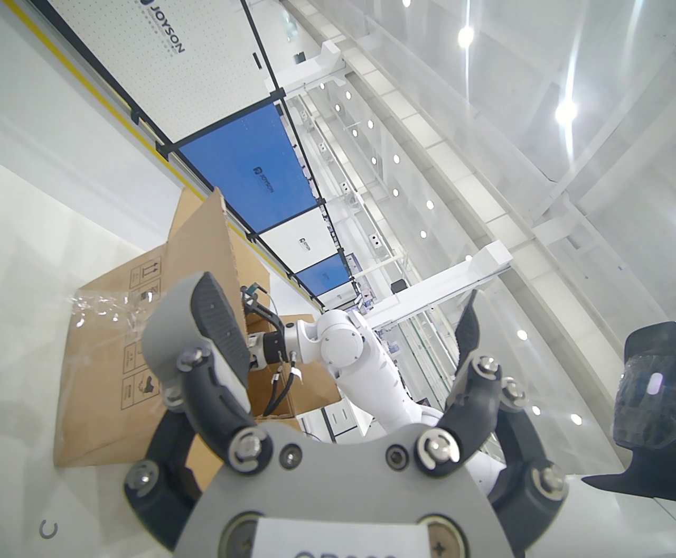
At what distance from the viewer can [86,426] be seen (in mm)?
242

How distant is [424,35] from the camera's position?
418.4 cm

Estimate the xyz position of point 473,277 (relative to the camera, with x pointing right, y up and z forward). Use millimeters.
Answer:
(2341, 27, 4540)

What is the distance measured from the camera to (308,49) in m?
5.638

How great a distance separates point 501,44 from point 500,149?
1433 millimetres

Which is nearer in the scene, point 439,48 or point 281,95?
point 281,95

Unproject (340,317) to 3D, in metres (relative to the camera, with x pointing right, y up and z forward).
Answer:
(-0.006, -0.068, 0.449)

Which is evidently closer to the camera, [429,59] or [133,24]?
[133,24]

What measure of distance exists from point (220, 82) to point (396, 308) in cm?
439.1

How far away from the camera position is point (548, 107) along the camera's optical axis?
296.7 cm

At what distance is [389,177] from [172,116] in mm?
5780

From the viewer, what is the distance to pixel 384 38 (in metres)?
5.126

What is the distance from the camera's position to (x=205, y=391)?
0.237 feet

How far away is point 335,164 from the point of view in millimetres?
6815

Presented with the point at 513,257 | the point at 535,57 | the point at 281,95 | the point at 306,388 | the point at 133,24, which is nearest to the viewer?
the point at 306,388

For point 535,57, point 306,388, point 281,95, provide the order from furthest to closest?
1. point 535,57
2. point 281,95
3. point 306,388

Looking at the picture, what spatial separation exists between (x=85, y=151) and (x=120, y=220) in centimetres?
41.3

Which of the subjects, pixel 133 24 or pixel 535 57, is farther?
pixel 535 57

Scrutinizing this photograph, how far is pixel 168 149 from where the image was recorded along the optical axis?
2.132m

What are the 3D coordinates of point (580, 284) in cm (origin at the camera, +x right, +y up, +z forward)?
(365.9, -8.5, 373.5)

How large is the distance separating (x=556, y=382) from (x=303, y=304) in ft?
15.987

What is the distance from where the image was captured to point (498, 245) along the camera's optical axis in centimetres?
410.5

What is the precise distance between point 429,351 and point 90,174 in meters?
6.901
